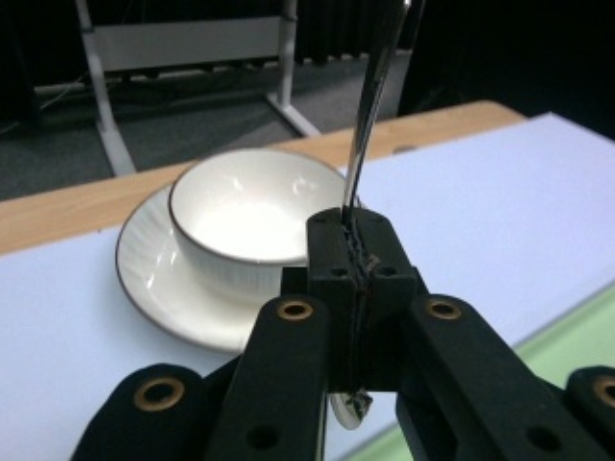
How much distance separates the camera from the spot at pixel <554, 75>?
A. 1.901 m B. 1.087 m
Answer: B
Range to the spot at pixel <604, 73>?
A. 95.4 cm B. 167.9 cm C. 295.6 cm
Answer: A
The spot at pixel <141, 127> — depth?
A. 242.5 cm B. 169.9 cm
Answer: B
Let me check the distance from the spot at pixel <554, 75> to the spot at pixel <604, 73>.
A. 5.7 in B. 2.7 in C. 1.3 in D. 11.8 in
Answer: A
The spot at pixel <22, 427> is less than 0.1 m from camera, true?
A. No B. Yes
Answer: A
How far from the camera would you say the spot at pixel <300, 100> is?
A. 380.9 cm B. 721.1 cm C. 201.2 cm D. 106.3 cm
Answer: C
